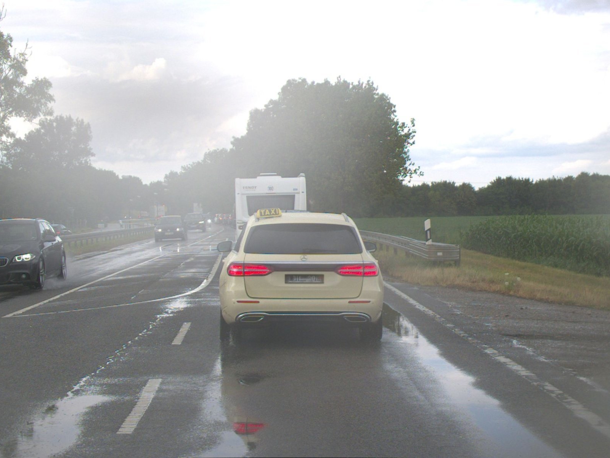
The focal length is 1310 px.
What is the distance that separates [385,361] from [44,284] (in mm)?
15786

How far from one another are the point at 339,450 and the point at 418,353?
5.86 meters

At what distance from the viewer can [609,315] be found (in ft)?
65.4

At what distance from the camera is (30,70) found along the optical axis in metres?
54.1

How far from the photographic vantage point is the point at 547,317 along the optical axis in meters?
18.8

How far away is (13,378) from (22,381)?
0.15 m

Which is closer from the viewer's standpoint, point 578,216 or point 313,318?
point 313,318

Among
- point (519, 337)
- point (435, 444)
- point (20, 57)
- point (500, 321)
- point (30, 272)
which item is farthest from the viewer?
point (20, 57)

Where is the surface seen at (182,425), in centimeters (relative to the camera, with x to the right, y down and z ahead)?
(-86, 137, 915)

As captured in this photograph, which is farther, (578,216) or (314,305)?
(578,216)

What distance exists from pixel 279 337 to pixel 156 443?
17.3 ft

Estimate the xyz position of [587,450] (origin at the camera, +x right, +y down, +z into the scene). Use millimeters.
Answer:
(1750, 1363, 8129)

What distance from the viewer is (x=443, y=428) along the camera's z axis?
9062 mm

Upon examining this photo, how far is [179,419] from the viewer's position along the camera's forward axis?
9.25m

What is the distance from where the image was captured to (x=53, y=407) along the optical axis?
992 centimetres

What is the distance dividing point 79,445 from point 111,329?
807 cm

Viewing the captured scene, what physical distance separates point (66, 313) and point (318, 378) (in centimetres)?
866

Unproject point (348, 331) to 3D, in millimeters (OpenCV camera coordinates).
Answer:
(451, 1060, 13674)

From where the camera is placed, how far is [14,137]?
57903mm

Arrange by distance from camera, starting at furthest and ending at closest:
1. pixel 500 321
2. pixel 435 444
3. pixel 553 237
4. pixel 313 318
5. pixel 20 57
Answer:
1. pixel 20 57
2. pixel 553 237
3. pixel 500 321
4. pixel 313 318
5. pixel 435 444

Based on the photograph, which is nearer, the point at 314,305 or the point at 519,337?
the point at 314,305

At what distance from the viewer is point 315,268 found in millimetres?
13819

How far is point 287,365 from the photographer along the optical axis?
13.5m
